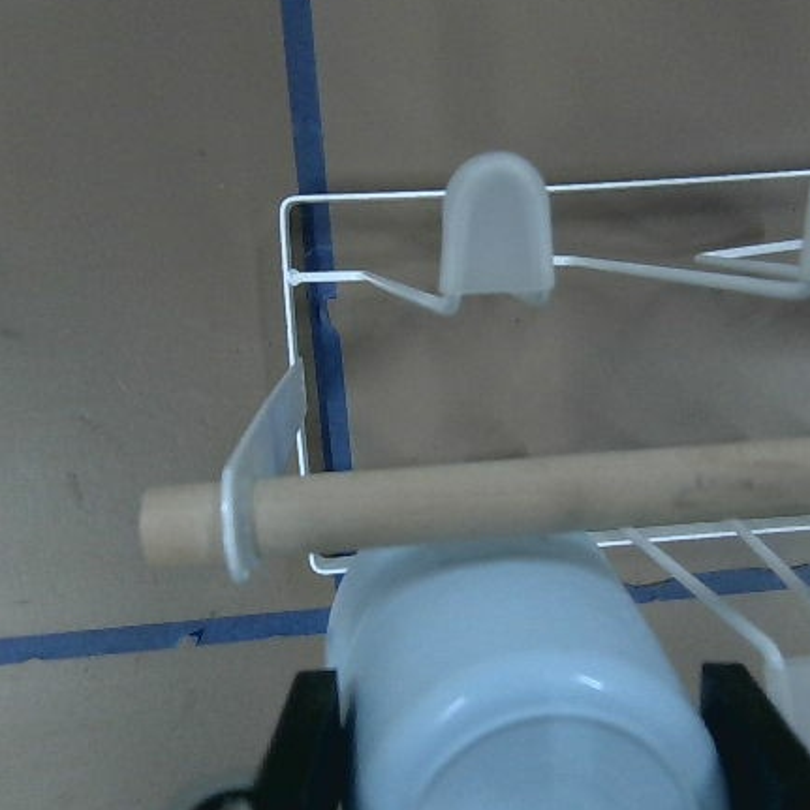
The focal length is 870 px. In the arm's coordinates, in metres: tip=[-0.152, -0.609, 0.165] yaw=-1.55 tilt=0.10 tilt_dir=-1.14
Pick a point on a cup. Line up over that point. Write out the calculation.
Cup: pixel (506, 696)
Spot straight below the gripper: (517, 707)
Gap right in the image ≈ -0.006 m
Gap up in the image ≈ 0.014 m
Image right, in the arm's axes = (cos(yaw), sin(yaw)) = (cos(-1.55), sin(-1.55)) = (0.021, -1.000)
Image up, in the arm's axes = (-sin(yaw), cos(yaw)) = (1.000, 0.021)
Move = gap right × image right + gap up × image up = -0.006 × (0.021, -1.000) + 0.014 × (1.000, 0.021) = (0.014, 0.006) m
New position = tip + move = (-0.152, -0.609) + (0.014, 0.006) = (-0.138, -0.603) m
Distance to move = √(0.014² + 0.006²) = 0.015 m
Already lined up (within 0.02 m)? 0.015 < 0.02, so yes
